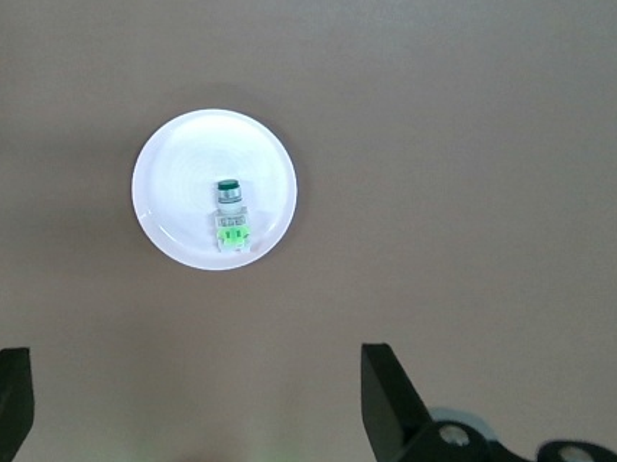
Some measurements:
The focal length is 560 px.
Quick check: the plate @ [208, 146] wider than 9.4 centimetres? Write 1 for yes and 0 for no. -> 1
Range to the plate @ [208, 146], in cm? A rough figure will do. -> about 63 centimetres
